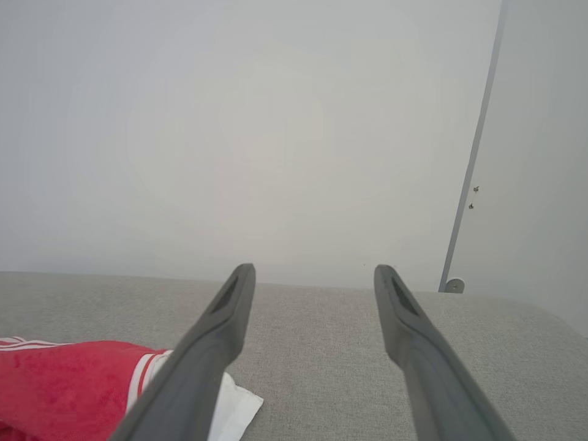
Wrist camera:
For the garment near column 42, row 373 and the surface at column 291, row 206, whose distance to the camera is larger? surface at column 291, row 206
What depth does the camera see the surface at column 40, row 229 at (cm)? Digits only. 68.5
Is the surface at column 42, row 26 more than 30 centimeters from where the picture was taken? Yes.
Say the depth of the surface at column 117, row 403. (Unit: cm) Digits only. 26.1
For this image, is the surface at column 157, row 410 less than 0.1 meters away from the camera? Yes.
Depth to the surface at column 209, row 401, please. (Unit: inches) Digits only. 3.0
